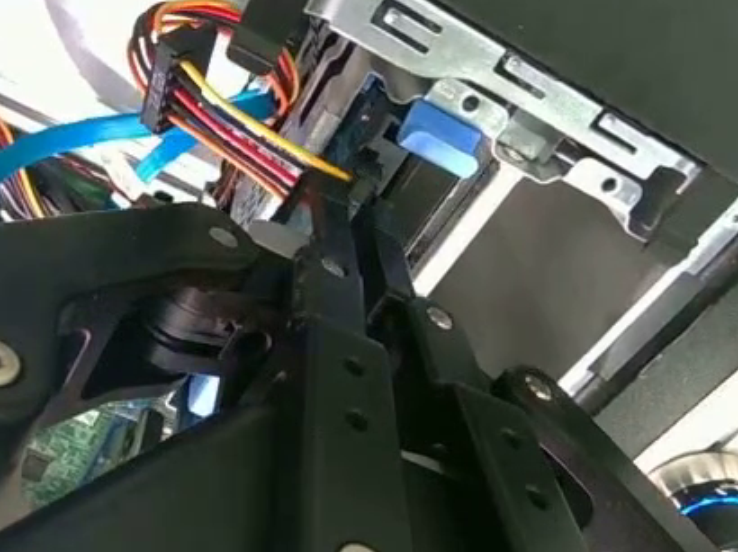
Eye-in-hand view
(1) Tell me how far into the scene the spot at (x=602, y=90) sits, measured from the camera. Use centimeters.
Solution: 12.9 cm.
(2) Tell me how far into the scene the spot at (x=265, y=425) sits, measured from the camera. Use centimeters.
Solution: 8.3 cm.
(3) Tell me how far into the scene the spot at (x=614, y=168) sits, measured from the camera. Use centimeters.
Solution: 15.5 cm.
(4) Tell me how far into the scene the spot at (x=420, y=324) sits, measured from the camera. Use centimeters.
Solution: 12.4 cm.
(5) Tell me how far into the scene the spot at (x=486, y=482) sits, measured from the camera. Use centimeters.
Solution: 8.7 cm.
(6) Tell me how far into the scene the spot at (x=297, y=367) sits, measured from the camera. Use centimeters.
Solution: 8.8 cm.
